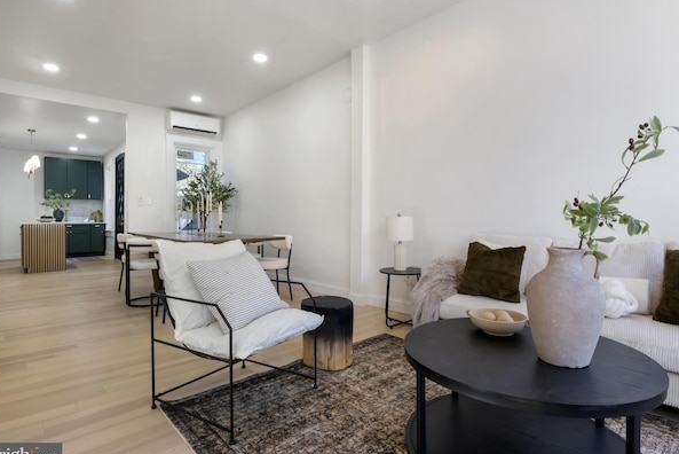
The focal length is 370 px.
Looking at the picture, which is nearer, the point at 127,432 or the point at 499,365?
the point at 499,365

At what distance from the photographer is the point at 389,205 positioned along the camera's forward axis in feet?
12.9

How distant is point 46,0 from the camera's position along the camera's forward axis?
324cm

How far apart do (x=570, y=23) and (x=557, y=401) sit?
109 inches

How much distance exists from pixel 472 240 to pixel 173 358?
2467mm

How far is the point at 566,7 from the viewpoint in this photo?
8.84 feet

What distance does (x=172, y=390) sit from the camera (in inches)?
78.4

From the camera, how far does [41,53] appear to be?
4283mm

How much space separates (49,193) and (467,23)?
32.3ft

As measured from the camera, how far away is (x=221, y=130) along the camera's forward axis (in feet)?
22.9

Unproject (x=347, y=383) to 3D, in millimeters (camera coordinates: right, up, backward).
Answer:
(50, -928, -2227)

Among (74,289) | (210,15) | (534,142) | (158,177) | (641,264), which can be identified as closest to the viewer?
(641,264)

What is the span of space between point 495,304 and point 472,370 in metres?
1.30

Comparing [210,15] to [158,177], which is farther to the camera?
[158,177]

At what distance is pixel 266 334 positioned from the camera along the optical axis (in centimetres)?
183

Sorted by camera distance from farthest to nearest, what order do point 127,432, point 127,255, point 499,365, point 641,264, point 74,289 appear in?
point 74,289, point 127,255, point 641,264, point 127,432, point 499,365

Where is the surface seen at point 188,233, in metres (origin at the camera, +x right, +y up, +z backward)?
(-1.98, -0.08, -4.96)

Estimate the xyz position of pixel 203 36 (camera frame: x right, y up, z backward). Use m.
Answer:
(-1.41, 1.98, -3.90)

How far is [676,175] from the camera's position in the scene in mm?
2259

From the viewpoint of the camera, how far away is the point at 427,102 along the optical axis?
11.8ft

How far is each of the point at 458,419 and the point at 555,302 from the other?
0.72 metres

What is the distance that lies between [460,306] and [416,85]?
2.27 meters

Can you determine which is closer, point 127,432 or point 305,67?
point 127,432
